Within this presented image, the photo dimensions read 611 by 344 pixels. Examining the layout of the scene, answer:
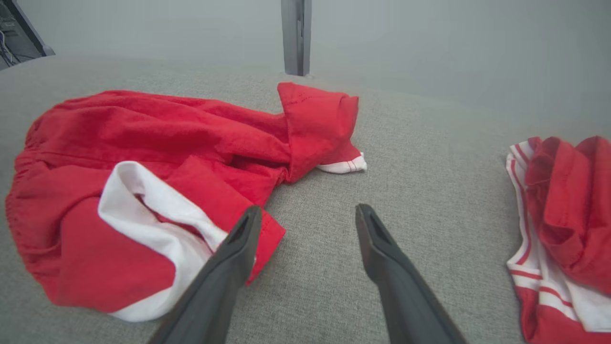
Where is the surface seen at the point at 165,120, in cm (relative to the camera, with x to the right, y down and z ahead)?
(-11.1, -5.5, 18.6)

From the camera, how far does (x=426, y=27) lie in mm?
500

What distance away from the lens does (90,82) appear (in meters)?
0.337

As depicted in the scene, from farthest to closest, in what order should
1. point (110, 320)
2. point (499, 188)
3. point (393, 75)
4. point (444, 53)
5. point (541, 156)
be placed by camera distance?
point (393, 75), point (444, 53), point (499, 188), point (541, 156), point (110, 320)

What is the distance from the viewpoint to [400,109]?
31.1 cm

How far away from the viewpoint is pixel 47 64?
0.410m

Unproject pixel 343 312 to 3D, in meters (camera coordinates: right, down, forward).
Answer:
(0.024, 0.076, 0.146)

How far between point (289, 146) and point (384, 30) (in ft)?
1.663

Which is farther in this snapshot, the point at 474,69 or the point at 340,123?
the point at 474,69

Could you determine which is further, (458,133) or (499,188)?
(458,133)

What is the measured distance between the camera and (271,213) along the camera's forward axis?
0.187m

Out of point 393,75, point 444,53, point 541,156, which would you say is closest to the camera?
point 541,156

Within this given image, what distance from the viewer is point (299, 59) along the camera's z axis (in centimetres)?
64.2

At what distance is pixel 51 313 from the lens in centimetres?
14.7

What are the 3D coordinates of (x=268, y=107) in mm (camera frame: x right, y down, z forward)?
(-45, -103, 293)

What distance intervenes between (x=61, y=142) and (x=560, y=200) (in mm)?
347

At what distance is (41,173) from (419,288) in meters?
0.206

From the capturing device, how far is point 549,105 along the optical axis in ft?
1.711

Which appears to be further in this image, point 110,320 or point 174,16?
point 174,16

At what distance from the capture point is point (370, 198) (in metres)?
0.200

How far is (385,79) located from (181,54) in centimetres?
60.9

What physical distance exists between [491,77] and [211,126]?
639 millimetres

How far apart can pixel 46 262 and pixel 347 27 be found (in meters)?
0.647
